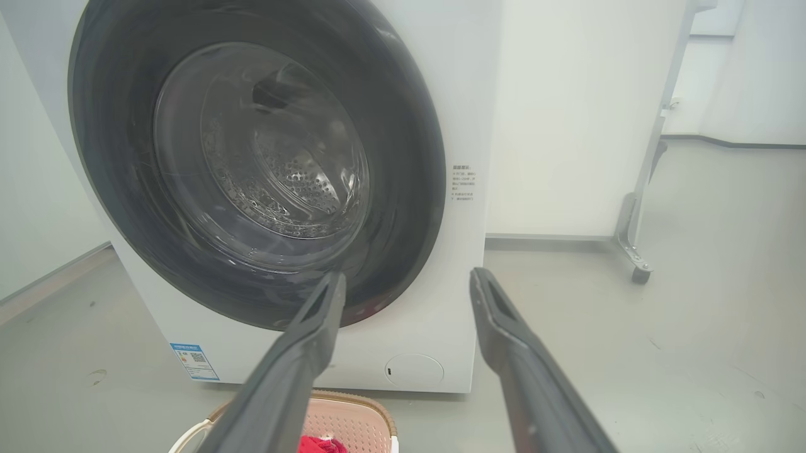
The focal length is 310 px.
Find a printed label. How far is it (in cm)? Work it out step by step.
Location: (463, 177)
Edges: (461, 200), (464, 165)
Size in the image = sqrt((464 - 461)^2 + (200 - 165)^2) = 35 px
Physical size: about 4.2 cm
Distance = focal length * physical size / size in the image = 310 * 4.2 / 35 = 37.2 cm
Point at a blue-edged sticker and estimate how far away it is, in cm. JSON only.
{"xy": [197, 365], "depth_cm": 59.3}
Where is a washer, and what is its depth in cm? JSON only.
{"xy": [272, 124], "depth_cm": 40.4}
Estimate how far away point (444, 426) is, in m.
0.54
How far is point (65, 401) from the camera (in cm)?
62.8
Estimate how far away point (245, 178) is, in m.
0.45
